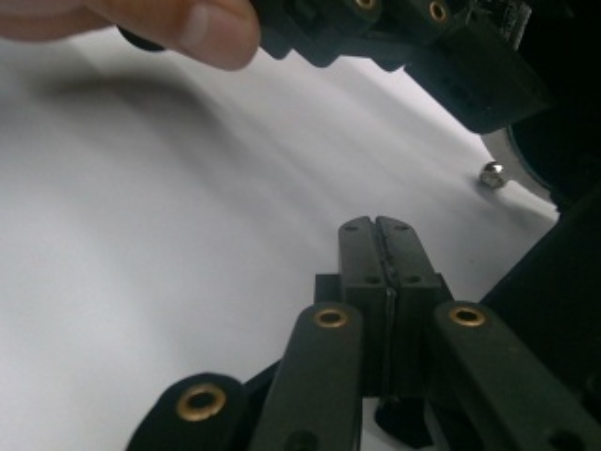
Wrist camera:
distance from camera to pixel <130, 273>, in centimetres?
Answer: ~12.7 cm
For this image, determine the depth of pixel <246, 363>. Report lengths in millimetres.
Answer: ~114 mm
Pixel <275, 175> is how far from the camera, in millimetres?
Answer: ~158 mm
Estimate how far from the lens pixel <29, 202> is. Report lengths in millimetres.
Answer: ~138 mm
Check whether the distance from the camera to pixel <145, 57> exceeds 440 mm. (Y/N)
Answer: N
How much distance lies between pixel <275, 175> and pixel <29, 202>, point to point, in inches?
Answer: ~3.2 in
